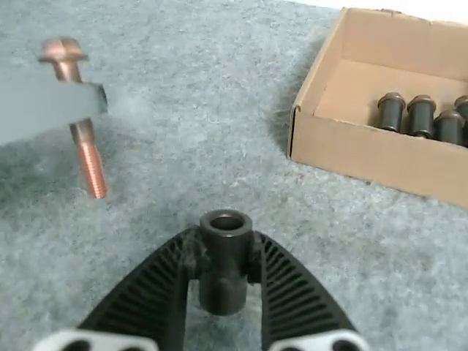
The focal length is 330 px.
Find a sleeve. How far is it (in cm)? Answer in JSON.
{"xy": [224, 258], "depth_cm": 10.9}
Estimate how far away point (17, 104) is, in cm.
10.8
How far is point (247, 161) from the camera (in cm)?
25.1
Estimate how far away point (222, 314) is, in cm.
11.8
